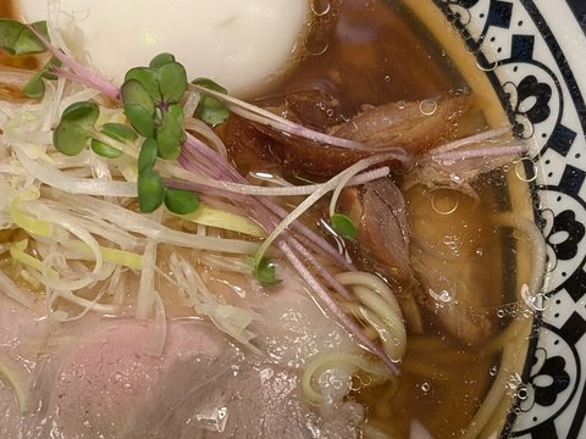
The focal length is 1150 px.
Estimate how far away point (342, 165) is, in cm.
23.1
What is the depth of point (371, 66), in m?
0.24
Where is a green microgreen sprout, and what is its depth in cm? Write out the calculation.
Position in the image: (166, 124)
Opposite edges: (164, 205), (167, 53)
Size in pixels = sqrt((167 - 164)^2 + (205 - 53)^2) = 152 px
Physical size ≈ 2.9 cm
Distance from the camera = focal length * physical size / size in pixels = 1150 * 2.9 / 152 = 21.9 cm
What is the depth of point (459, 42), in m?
0.23
